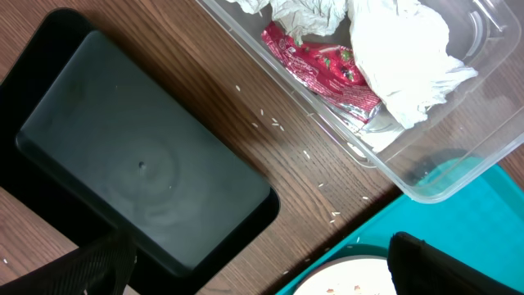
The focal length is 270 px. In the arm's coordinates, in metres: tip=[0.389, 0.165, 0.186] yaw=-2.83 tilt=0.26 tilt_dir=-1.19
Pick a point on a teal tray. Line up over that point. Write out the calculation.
Teal tray: at (470, 225)
Going straight down, the gripper lands at: (265, 144)
Gap right in the picture ≈ 0.227 m
Gap up in the picture ≈ -0.087 m
Picture right, in the arm's axes = (cos(yaw), sin(yaw)) = (cos(-2.83), sin(-2.83)) = (-0.952, -0.307)
Picture up, in the arm's axes = (-sin(yaw), cos(yaw)) = (0.307, -0.952)
Move = gap right × picture right + gap up × picture up = 0.227 × (-0.952, -0.307) + (-0.087) × (0.307, -0.952) = (-0.243, 0.013) m
New position = tip + move = (0.389, 0.165) + (-0.243, 0.013) = (0.146, 0.178) m
Length of the move = √((-0.243)² + 0.013²) = 0.243 m
Lined up already (within 0.02 m)? 0.243 ≥ 0.02, so no
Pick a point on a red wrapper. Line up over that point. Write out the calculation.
Red wrapper: at (319, 62)
Going straight down, the gripper lands at: (265, 144)
Gap right in the picture ≈ 0.048 m
Gap up in the picture ≈ 0.080 m
Picture right, in the arm's axes = (cos(yaw), sin(yaw)) = (cos(-2.83), sin(-2.83)) = (-0.952, -0.307)
Picture up, in the arm's axes = (-sin(yaw), cos(yaw)) = (0.307, -0.952)
Move = gap right × picture right + gap up × picture up = 0.048 × (-0.952, -0.307) + 0.080 × (0.307, -0.952) = (-0.021, -0.091) m
New position = tip + move = (0.389, 0.165) + (-0.021, -0.091) = (0.368, 0.074) m
Length of the move = √((-0.021)² + (-0.091)²) = 0.093 m
Lined up already (within 0.02 m)? 0.093 ≥ 0.02, so no
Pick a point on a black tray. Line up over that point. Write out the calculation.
Black tray: at (80, 221)
Going straight down, the gripper lands at: (265, 144)
Gap right in the picture ≈ -0.207 m
Gap up in the picture ≈ -0.089 m
Picture right, in the arm's axes = (cos(yaw), sin(yaw)) = (cos(-2.83), sin(-2.83)) = (-0.952, -0.307)
Picture up, in the arm's axes = (-sin(yaw), cos(yaw)) = (0.307, -0.952)
Move = gap right × picture right + gap up × picture up = -0.207 × (-0.952, -0.307) + (-0.089) × (0.307, -0.952) = (0.170, 0.148) m
New position = tip + move = (0.389, 0.165) + (0.170, 0.148) = (0.559, 0.313) m
Length of the move = √(0.170² + 0.148²) = 0.225 m
Lined up already (within 0.02 m)? 0.225 ≥ 0.02, so no
